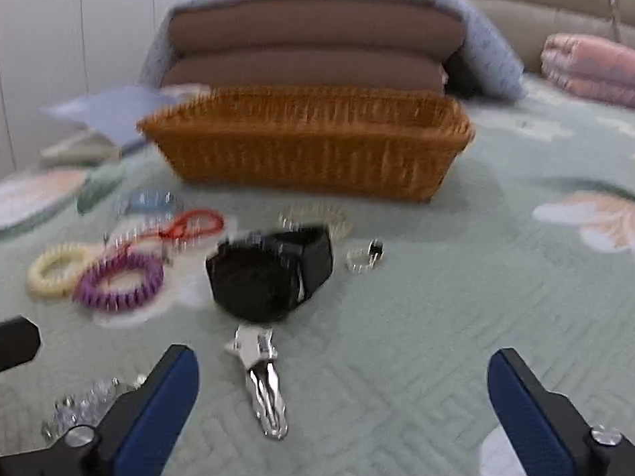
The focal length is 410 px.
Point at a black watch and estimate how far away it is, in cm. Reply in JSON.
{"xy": [259, 275], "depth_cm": 19.4}
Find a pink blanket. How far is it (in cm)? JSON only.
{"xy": [595, 57], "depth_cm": 107.5}
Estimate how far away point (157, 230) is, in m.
0.283
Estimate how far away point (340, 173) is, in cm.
31.8
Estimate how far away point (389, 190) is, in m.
0.324
